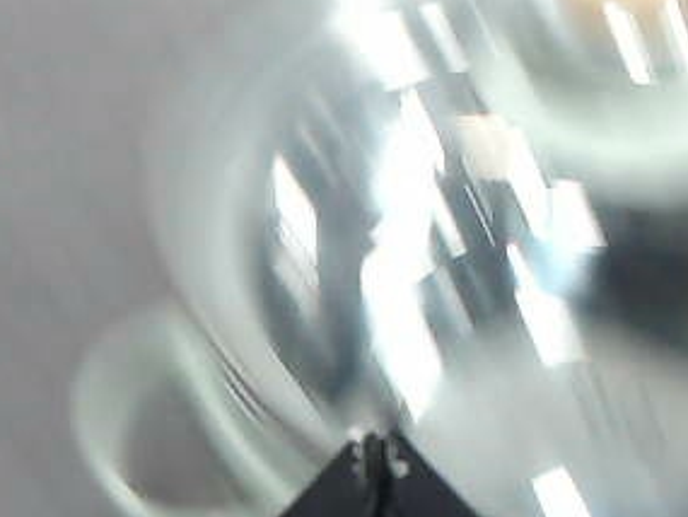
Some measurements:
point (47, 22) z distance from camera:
0.656m
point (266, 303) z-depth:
0.295m
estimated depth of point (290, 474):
0.252m
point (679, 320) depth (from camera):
0.369m
